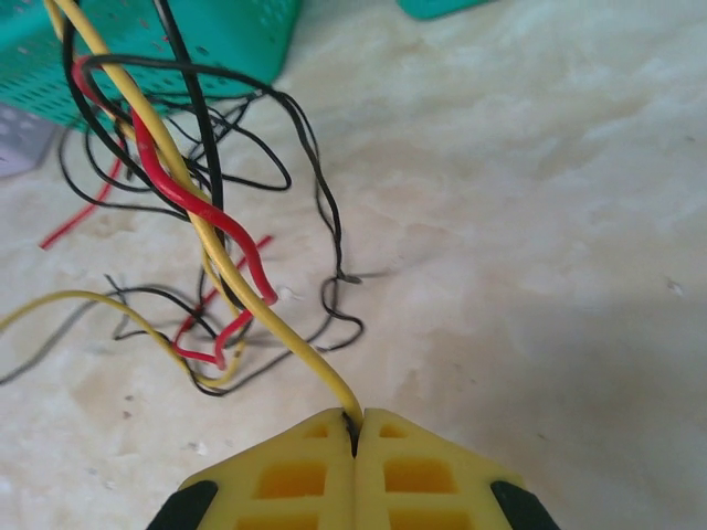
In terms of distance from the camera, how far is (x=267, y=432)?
0.597ft

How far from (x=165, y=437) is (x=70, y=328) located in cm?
11.7

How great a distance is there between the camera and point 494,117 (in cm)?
19.7

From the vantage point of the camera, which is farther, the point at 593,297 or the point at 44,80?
the point at 44,80

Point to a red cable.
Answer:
(188, 198)

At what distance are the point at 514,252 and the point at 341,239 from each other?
7.8cm

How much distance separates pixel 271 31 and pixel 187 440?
23.2 centimetres

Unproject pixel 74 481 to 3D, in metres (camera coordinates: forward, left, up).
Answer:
(0.216, 0.140, -0.107)

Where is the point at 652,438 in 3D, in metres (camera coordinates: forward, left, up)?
(0.127, -0.088, -0.050)

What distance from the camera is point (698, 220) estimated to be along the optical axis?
145 mm

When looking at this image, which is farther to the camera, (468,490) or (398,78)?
(398,78)

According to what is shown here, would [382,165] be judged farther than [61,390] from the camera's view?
No

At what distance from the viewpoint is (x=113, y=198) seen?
12.14 inches

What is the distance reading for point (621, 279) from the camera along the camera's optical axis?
14.8cm

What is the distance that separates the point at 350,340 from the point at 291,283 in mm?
45

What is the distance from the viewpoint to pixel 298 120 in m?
0.245

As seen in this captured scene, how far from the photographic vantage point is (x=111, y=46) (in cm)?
23.5

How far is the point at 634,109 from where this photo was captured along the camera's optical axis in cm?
17.0
